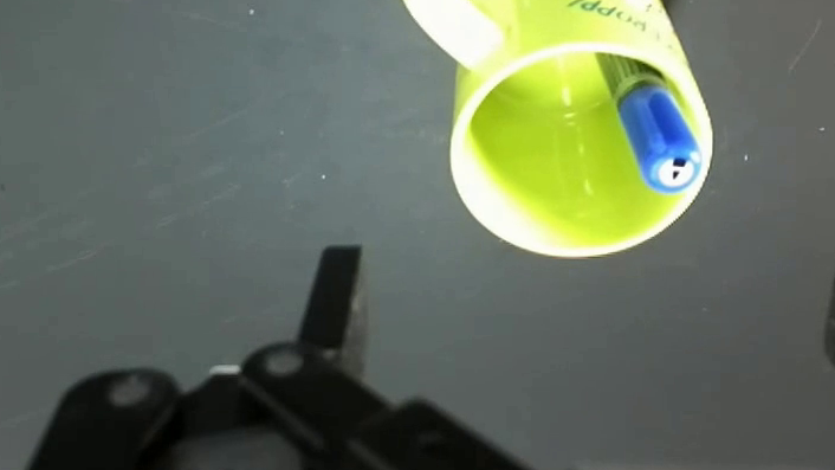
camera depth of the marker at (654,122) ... 25.0 centimeters
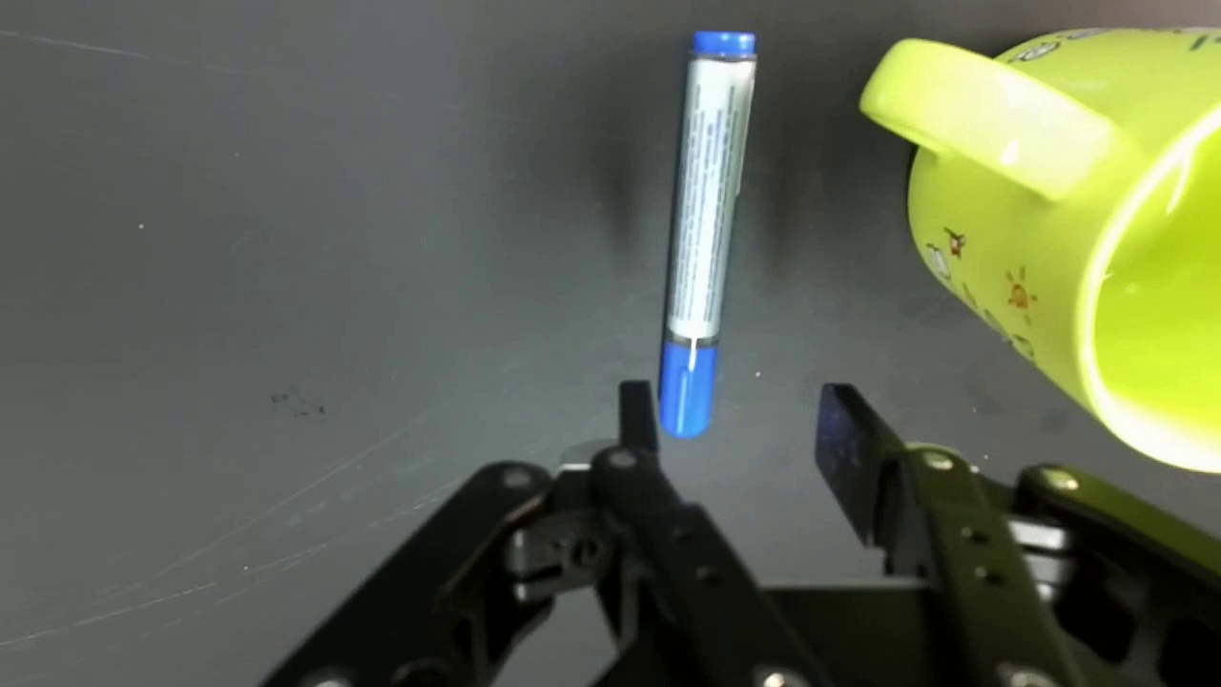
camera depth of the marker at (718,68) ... 15.2 centimeters
